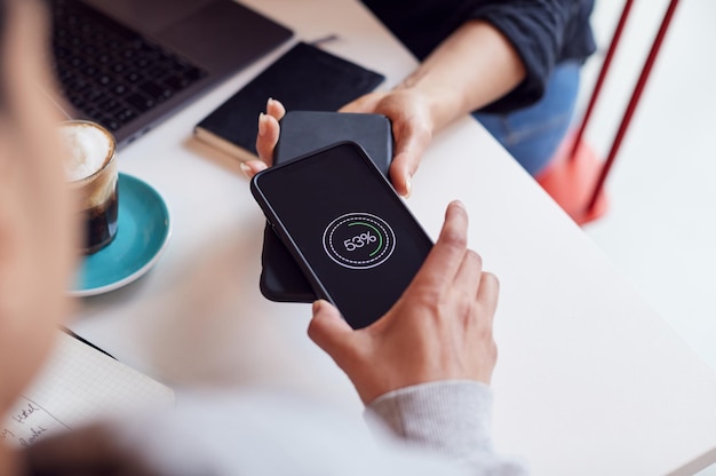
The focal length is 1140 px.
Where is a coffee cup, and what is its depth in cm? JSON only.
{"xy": [93, 180], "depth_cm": 77.8}
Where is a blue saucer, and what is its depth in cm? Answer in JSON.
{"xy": [127, 240], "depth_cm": 84.8}
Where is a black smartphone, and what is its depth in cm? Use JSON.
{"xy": [299, 145], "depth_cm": 84.2}
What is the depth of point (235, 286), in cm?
82.8
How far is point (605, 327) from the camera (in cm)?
81.2
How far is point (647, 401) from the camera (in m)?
0.776
